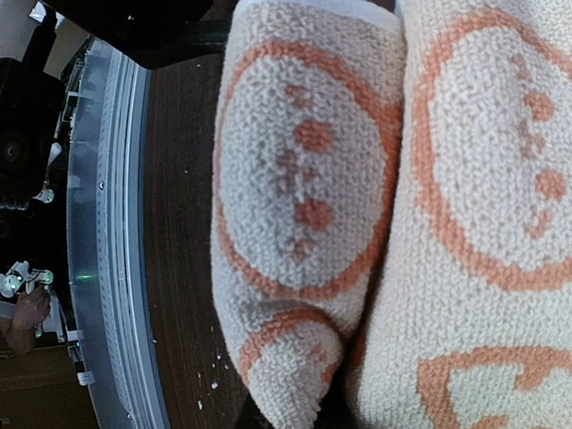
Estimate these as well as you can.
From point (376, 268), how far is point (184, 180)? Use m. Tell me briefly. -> Straight-line distance, point (376, 268) to point (184, 180): 0.133 m.
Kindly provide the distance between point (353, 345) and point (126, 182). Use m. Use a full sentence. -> From point (353, 345) to point (126, 182) it is 0.246 m.
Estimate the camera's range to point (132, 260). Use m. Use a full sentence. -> From where the picture was taken, point (132, 260) is about 0.232 m away.
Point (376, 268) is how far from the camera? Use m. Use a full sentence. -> Measured from the camera, point (376, 268) is 0.059 m away.
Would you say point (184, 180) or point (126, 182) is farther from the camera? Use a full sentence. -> In this photo, of point (184, 180) and point (126, 182), the more distant one is point (126, 182).
